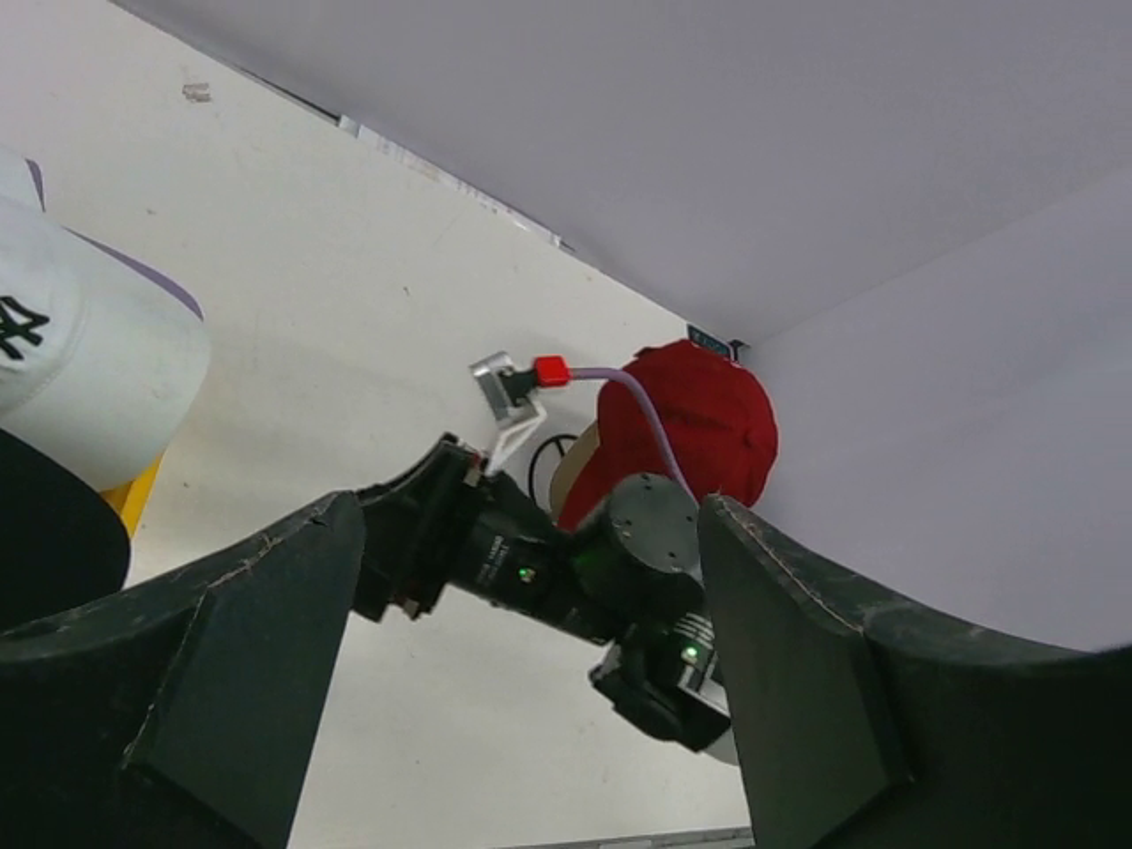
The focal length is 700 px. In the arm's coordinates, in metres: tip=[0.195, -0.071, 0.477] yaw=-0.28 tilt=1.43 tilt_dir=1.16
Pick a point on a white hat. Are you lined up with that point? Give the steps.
White hat: at (103, 340)
Spot straight below the gripper: (88, 701)
Error right in the picture ≈ -0.069 m (measured parallel to the ground, though from here the point appears right of the landing spot)
Error up in the picture ≈ 0.205 m
Picture right, in the arm's axes = (cos(yaw), sin(yaw)) = (cos(-0.28), sin(-0.28)) = (0.961, -0.276)
Picture up, in the arm's axes = (-sin(yaw), cos(yaw)) = (0.276, 0.961)
Move = error right × picture right + error up × picture up = -0.069 × (0.961, -0.276) + 0.205 × (0.276, 0.961) = (-0.010, 0.216) m
New position = tip + move = (0.195, -0.071) + (-0.010, 0.216) = (0.185, 0.145) m
Distance to move = √((-0.010)² + 0.216²) = 0.216 m
Lined up (within 0.02 m)? 0.216 ≥ 0.02, so no
